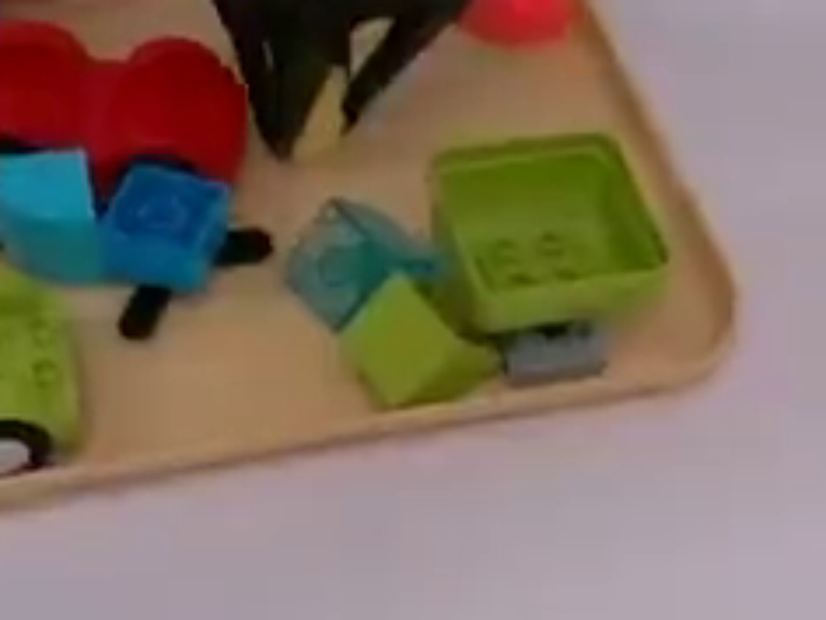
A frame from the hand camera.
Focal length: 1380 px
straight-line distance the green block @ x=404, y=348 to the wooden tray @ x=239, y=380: 5 cm.
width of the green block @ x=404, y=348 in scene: 4 cm.
